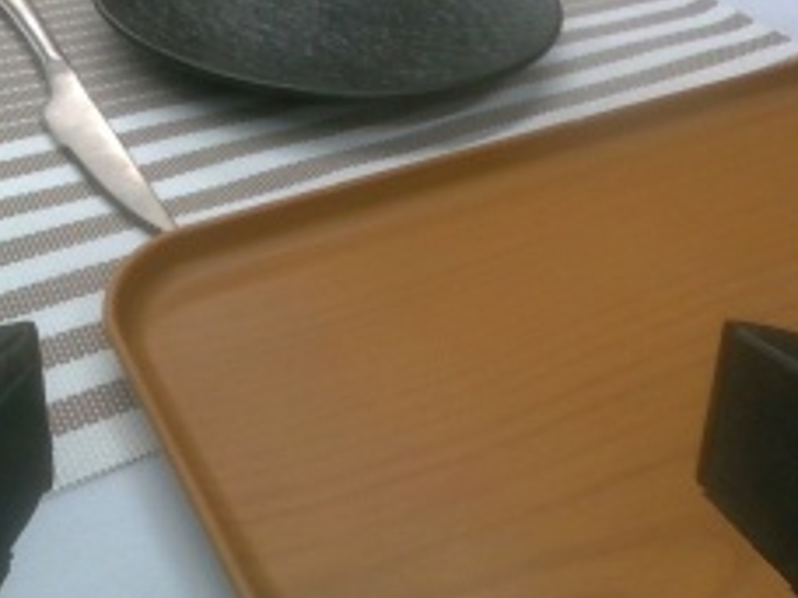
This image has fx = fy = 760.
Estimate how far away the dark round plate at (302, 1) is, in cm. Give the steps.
True size ≈ 20.0 cm
Edge pixels: (96, 1), (558, 1)
Size in the image = 558 − 96 = 462 px
Distance from the camera = focal length × true size ÷ size in the image = 760 × 20.0 ÷ 462 = 32.9 cm
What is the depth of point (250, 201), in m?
0.255
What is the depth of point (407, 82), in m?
0.287
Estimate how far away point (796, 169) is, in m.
0.286
